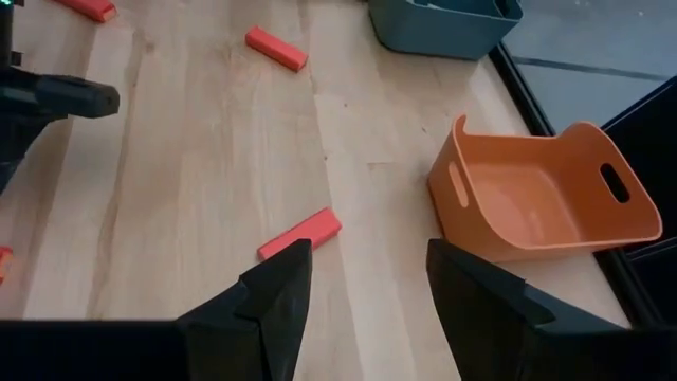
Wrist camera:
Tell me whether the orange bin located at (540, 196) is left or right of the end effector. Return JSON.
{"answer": "right"}
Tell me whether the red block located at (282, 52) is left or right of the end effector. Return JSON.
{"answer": "left"}
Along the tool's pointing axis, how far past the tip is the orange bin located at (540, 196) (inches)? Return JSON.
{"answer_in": 11.3}
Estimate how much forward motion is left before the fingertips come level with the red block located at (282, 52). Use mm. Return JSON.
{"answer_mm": 343}
